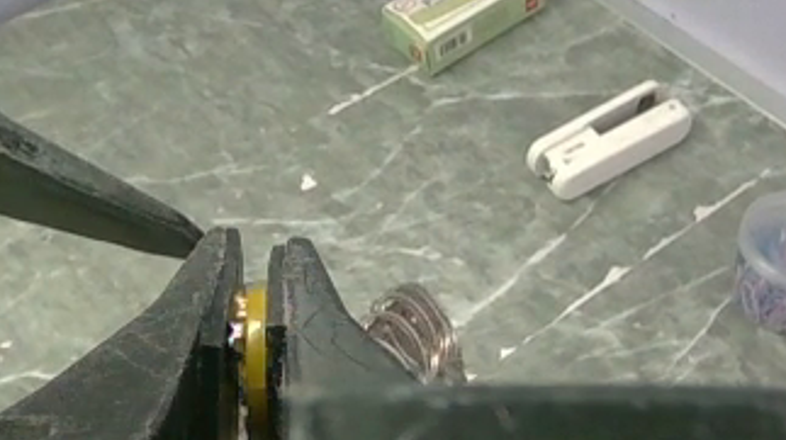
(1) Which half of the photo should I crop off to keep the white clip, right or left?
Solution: Left.
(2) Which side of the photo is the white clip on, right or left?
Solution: Right.
